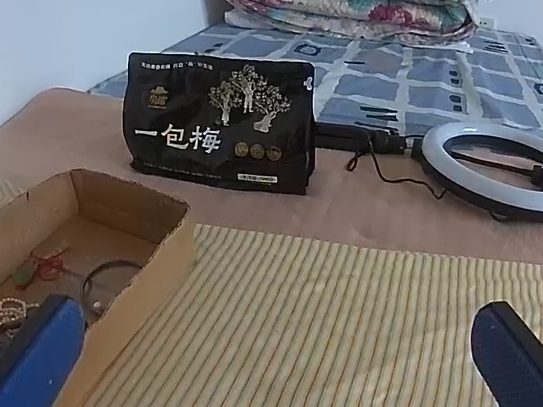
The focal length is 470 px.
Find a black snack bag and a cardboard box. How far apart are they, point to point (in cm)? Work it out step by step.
Black snack bag: at (199, 119), depth ≈ 55.4 cm
Cardboard box: at (89, 218), depth ≈ 48.7 cm
Gap across the image ≈ 16.1 cm
Depth gap = 55.4 − 48.7 = 6.7 cm
Straight-line distance = √(gap across the image² + depth gap²) = √(16.1² + 6.7²) = 17.4 cm
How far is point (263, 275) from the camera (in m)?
0.428
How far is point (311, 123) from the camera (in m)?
0.525
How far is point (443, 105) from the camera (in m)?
0.846
